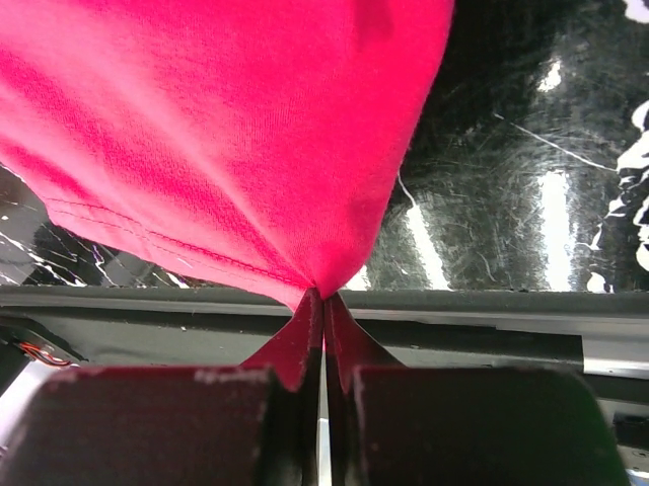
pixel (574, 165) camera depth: 3.8 in
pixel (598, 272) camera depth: 4.7 in
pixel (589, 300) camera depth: 6.1 in
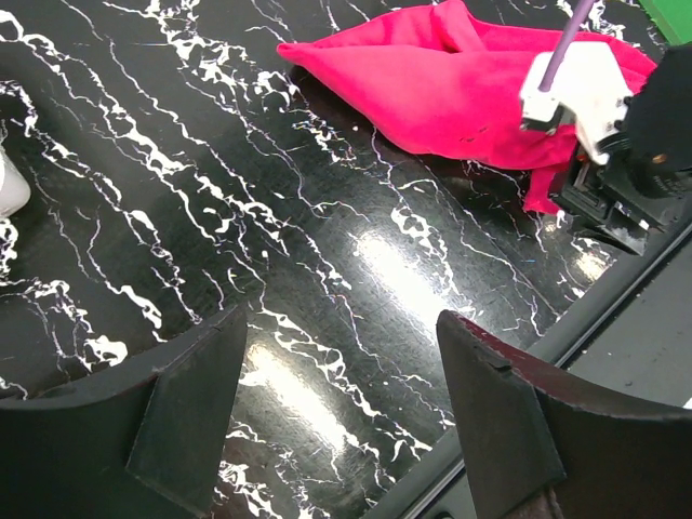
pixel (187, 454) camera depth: 3.7 in
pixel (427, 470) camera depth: 16.8 in
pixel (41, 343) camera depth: 15.5 in
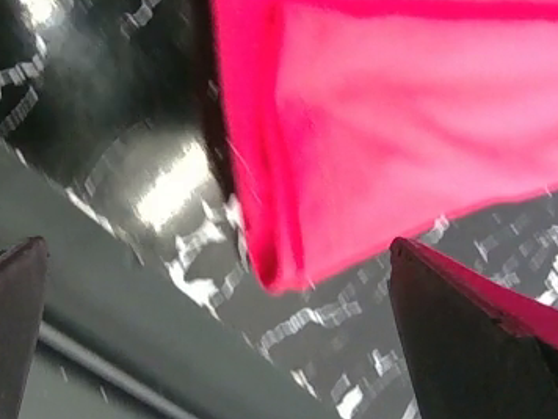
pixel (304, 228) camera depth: 7.5 in
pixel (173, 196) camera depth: 7.3 in
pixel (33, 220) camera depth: 6.6 in
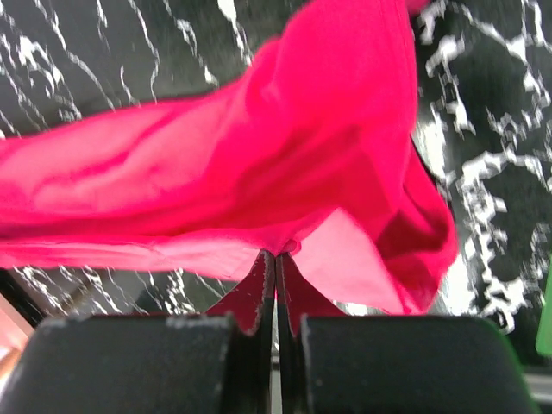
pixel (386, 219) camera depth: 9.5 in
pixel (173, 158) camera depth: 11.0 in
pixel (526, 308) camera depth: 10.5 in
